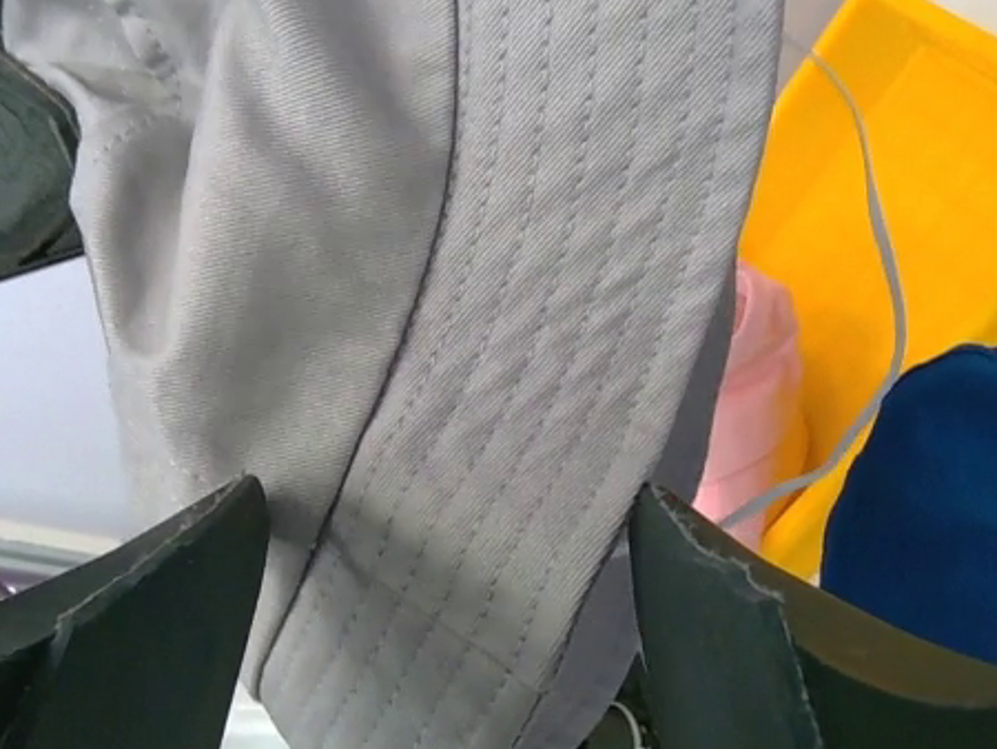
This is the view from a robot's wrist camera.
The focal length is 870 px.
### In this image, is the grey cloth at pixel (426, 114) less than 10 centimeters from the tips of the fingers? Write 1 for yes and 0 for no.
1

